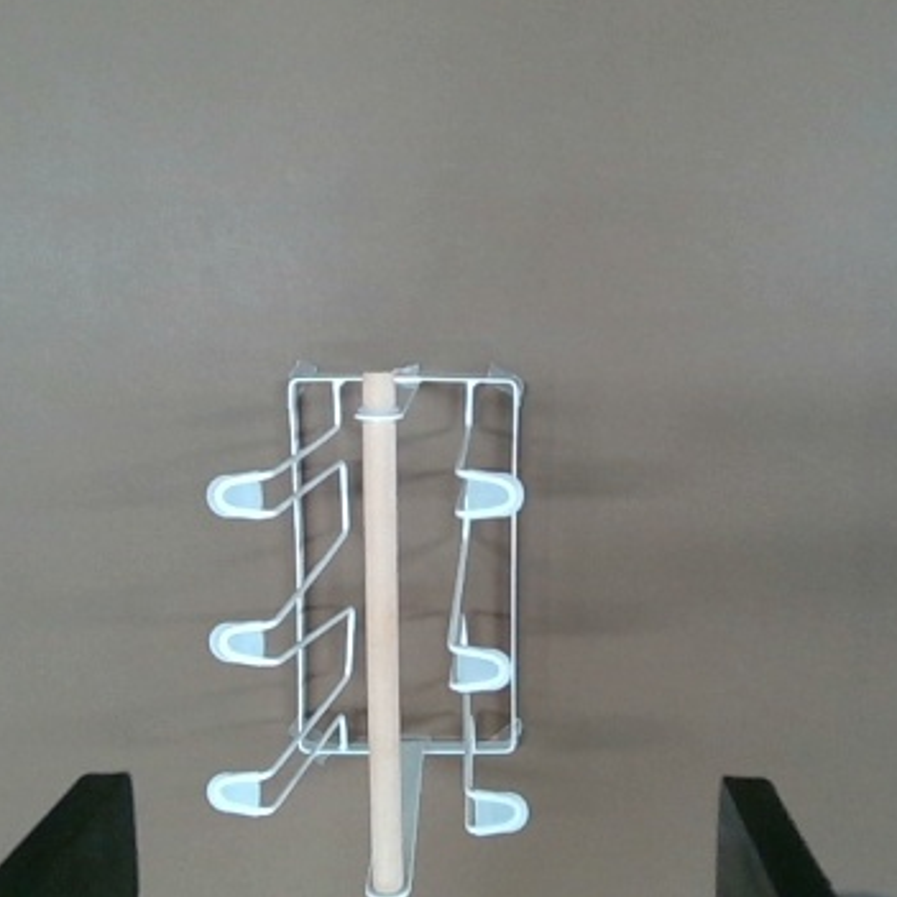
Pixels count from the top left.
From the wrist camera, does the wooden rod show up left or right of the gripper?
=> left
What distance along the pointing axis separates the jaws from the wooden rod? [meters]
=> around 0.253 metres
